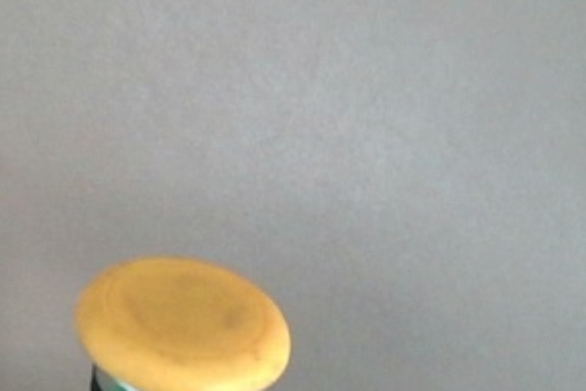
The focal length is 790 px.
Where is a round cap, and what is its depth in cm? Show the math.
Location: (186, 332)
Edge pixels: (77, 317), (289, 344)
Size in pixels = sqrt((289 - 77)**2 + (344 - 317)**2) = 214 px
Real size ~ 3.7 cm
Depth = focal length * real size / size in pixels = 790 * 3.7 / 214 = 13.7 cm
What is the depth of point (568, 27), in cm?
32.0
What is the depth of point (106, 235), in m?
0.28
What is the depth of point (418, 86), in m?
0.31
